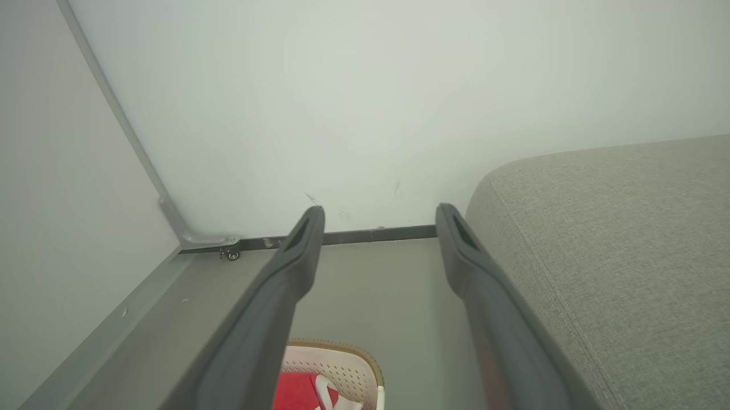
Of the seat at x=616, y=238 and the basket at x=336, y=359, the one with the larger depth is the basket.
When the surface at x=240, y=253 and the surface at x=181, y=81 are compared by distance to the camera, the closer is the surface at x=181, y=81.
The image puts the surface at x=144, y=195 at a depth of 847 millimetres.
